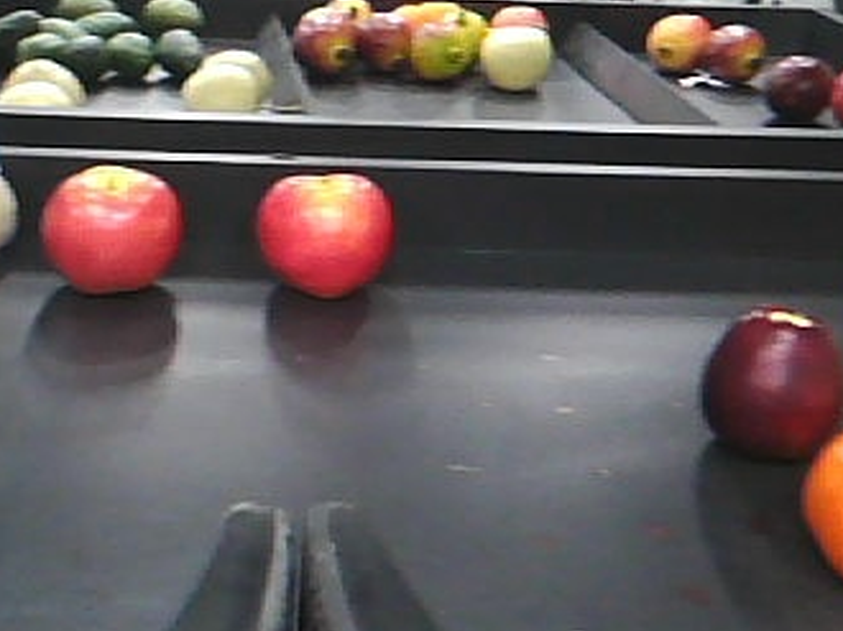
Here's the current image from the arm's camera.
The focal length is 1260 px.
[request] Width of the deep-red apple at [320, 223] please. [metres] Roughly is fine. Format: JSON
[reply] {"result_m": 0.10}
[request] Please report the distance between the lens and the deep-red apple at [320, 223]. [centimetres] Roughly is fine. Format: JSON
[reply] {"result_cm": 89}
